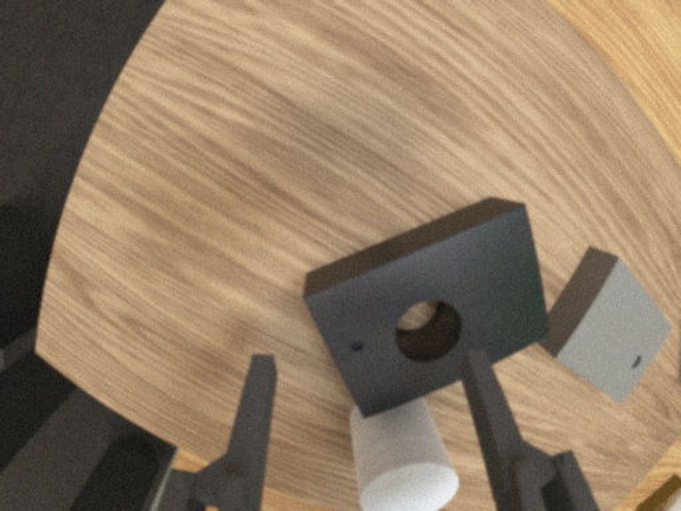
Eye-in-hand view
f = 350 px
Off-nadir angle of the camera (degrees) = 14
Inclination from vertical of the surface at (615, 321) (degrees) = 90
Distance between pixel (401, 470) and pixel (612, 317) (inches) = 5.7
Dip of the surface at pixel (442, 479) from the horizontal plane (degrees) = 0
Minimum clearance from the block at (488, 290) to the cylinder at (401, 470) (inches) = 0.4
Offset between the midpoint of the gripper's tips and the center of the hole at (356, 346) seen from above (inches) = 0.2
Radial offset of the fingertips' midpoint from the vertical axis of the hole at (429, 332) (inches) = 1.1
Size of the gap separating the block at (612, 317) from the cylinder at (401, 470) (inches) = 2.9
